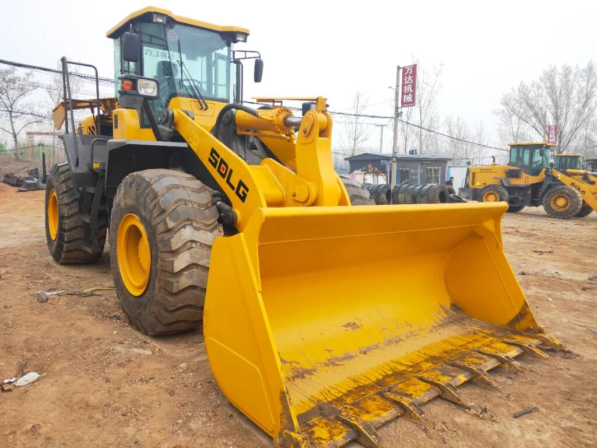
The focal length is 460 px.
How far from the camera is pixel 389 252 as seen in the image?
3656 millimetres

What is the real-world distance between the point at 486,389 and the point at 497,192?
16342 millimetres

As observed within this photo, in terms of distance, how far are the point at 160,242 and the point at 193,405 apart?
1.22 meters

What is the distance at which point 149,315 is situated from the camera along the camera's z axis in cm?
356

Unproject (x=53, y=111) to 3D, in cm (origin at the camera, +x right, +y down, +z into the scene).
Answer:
(-402, -184, 756)

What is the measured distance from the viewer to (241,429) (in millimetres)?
2473

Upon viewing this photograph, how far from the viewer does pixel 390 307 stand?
3621mm

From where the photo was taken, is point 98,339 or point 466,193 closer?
point 98,339

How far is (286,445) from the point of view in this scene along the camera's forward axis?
2.16 metres

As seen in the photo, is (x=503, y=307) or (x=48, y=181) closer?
(x=503, y=307)

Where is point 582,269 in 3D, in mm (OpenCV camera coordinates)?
(4618, 734, 7492)

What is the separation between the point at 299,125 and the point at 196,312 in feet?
6.05

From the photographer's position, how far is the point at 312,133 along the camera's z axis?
3607 mm

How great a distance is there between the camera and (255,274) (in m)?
2.44

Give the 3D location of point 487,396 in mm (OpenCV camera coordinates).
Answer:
(1188, 1085, 2895)

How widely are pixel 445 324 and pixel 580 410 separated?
115cm

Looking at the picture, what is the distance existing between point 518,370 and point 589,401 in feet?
1.42

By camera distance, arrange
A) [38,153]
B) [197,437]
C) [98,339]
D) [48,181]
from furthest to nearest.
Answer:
[38,153]
[48,181]
[98,339]
[197,437]

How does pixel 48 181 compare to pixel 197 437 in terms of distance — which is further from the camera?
pixel 48 181

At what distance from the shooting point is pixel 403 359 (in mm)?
3141

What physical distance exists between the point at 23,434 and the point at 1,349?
4.36 feet

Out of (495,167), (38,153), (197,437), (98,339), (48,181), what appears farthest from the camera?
(38,153)

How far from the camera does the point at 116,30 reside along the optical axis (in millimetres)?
5289
